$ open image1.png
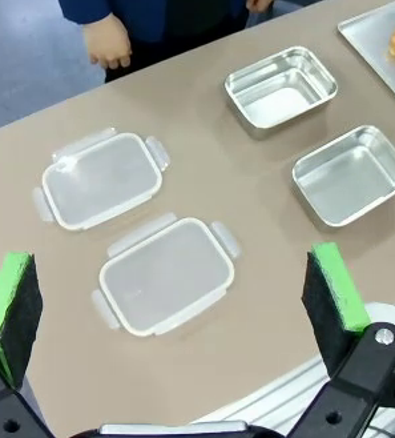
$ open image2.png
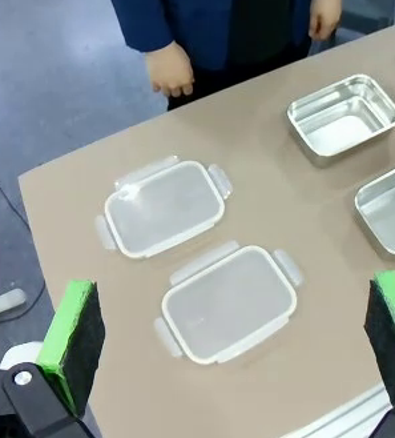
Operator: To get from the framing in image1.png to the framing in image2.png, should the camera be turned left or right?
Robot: left
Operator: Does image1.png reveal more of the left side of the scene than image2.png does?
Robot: no
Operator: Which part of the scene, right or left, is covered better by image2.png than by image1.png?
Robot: left
